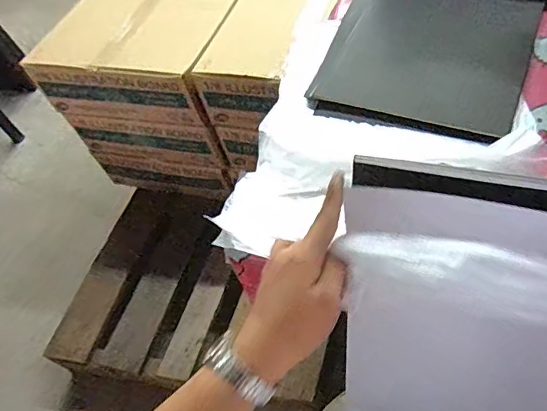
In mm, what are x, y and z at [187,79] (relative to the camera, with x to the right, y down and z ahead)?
(-171, -266, 1083)

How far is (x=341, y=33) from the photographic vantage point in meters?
0.703

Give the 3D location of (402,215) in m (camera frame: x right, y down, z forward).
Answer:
(0.104, 0.008, 0.364)

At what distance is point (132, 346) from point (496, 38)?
3.314 ft

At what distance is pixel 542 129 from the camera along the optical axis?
533 millimetres

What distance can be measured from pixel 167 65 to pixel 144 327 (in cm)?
60.2

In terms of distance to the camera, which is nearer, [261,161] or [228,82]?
[261,161]

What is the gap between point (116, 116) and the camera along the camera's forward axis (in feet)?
4.097

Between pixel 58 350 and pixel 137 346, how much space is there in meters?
0.196

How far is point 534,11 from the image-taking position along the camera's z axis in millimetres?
672

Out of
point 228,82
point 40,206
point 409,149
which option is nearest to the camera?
point 409,149

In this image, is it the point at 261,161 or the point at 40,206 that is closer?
the point at 261,161

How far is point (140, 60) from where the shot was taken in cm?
111.0

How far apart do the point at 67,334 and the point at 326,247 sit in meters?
1.080

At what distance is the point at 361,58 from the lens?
665 millimetres

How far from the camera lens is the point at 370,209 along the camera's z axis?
1.229ft

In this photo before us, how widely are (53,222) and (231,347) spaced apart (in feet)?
4.743

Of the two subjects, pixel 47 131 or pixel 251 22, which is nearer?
pixel 251 22

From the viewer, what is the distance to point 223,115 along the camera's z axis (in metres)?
1.128

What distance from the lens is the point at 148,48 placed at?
1.122m

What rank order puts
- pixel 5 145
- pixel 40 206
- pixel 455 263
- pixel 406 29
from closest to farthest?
pixel 455 263 → pixel 406 29 → pixel 40 206 → pixel 5 145

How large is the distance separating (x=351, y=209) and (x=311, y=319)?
0.313ft

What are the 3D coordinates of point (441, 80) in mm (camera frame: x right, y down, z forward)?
(232, -171, 625)
